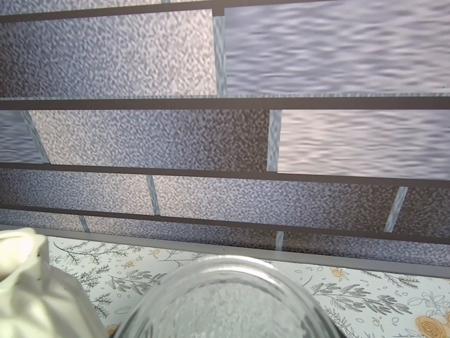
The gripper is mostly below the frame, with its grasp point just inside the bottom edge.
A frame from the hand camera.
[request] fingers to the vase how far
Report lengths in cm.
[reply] 10.8 centimetres
